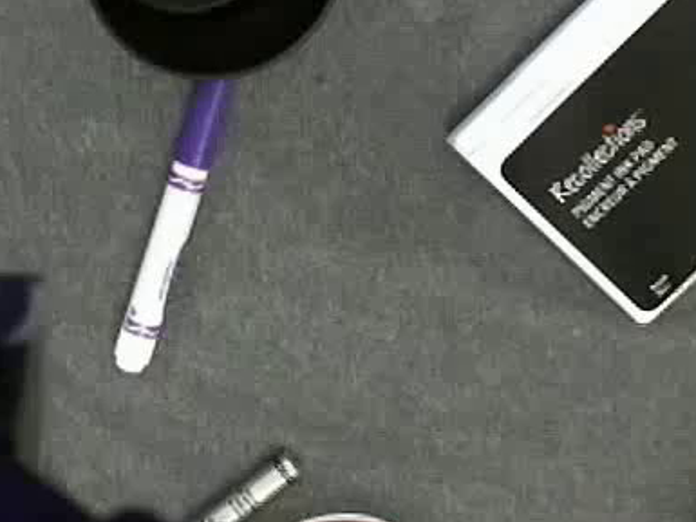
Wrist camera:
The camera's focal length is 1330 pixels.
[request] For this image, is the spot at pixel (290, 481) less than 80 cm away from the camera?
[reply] Yes
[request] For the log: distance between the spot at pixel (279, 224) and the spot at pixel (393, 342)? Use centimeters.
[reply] About 7.7 cm.
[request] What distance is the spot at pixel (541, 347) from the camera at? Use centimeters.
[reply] About 60.6 cm from the camera.
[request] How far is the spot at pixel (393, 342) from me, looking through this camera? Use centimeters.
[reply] Estimated at 59.0 cm.
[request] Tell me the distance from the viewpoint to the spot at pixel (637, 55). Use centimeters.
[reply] Approximately 54.2 cm.
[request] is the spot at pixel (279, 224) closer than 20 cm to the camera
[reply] No
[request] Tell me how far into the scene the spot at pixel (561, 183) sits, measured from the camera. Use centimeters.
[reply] Estimated at 55.5 cm.
